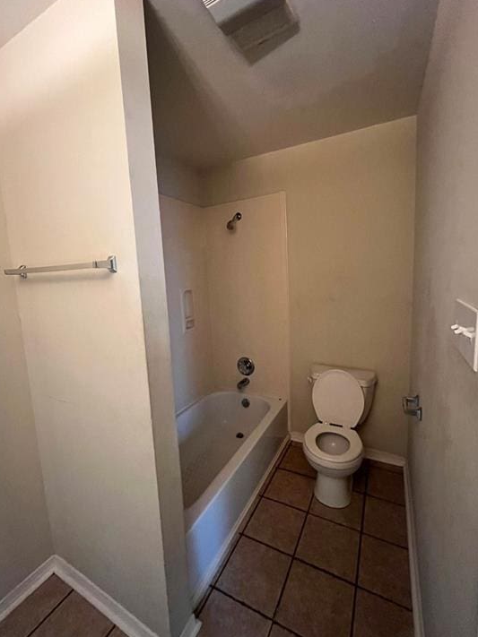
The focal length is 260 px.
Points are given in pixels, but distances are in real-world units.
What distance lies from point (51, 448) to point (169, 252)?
1413 millimetres

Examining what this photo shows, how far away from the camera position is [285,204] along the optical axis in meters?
2.06

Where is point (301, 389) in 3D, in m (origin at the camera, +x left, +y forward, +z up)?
(-0.53, 2.26, -0.59)

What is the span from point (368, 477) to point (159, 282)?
2015 millimetres

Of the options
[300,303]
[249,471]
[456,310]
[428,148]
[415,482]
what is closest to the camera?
[456,310]

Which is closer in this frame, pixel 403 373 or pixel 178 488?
pixel 178 488

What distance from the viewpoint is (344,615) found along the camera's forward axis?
119 centimetres

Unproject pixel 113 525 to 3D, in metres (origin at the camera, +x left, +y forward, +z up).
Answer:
(0.52, 1.11, -0.85)

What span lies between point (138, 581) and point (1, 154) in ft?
6.02

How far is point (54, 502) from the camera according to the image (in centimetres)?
134

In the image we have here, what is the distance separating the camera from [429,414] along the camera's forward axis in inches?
42.9

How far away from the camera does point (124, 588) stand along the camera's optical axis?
114 centimetres

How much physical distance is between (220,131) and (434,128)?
1.19 meters

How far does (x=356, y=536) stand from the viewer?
1.53 meters

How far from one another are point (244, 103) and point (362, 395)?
1.96 meters

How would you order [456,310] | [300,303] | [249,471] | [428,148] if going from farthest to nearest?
[300,303] → [249,471] → [428,148] → [456,310]

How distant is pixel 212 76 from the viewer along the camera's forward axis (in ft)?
3.85

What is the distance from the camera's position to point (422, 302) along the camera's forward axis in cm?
134

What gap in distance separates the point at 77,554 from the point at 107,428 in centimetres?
81

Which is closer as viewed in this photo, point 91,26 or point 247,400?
point 91,26

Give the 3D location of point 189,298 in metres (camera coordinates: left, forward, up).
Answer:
(0.43, 2.27, 0.18)

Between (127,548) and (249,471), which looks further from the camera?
(249,471)

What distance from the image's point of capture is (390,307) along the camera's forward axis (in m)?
1.87
